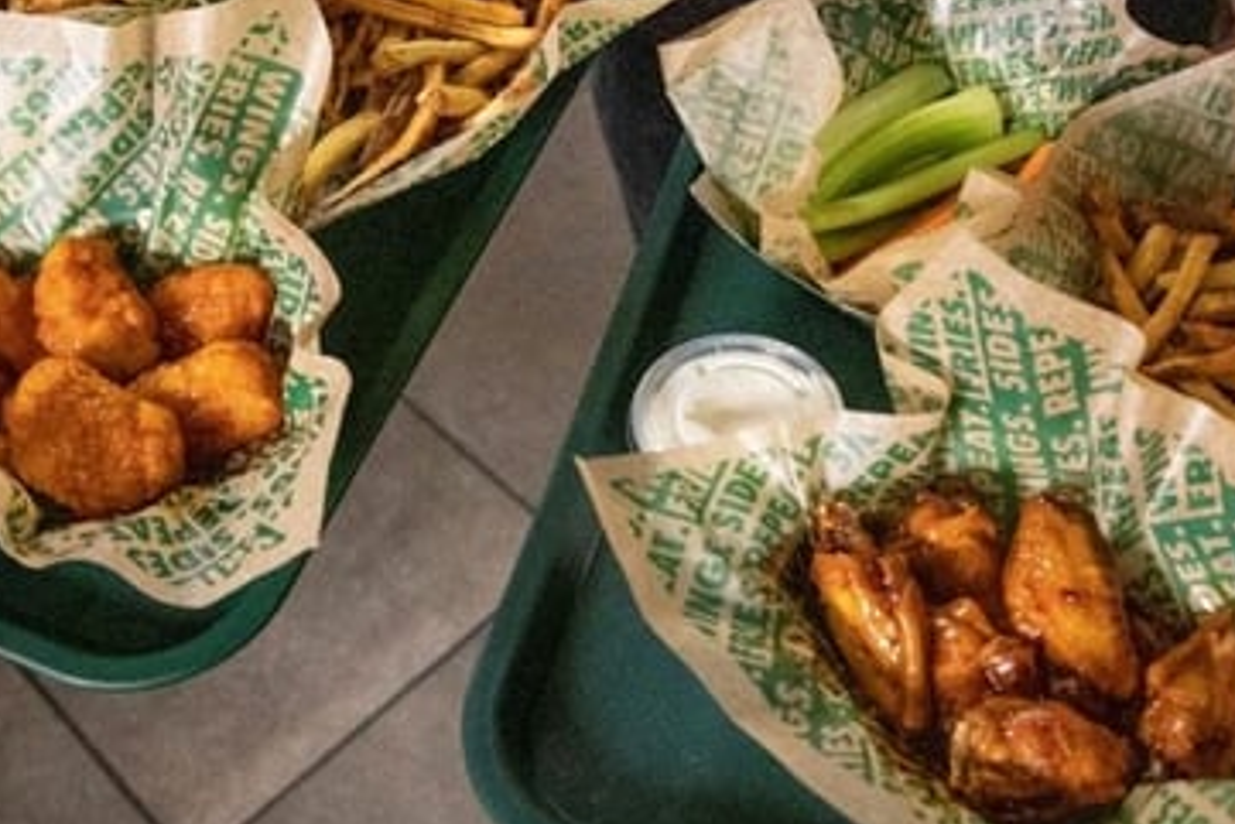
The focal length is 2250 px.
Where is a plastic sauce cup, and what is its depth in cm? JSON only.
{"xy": [730, 394], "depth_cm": 82.2}
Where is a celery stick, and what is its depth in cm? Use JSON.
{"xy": [921, 182], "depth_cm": 84.7}
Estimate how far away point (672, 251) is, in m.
0.88
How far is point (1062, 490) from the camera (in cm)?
77.0
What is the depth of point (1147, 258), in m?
0.80
